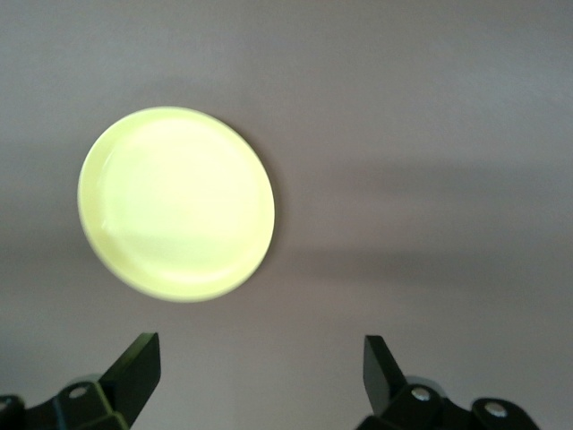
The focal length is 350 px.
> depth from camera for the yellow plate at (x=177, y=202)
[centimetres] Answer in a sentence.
The yellow plate at (x=177, y=202) sits about 33.5 cm away.
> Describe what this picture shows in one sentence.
A pale yellow-green plate rests on a plain grey surface, with the two black fingers of a gripper visible at the bottom edge.
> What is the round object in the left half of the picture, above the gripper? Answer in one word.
Plate
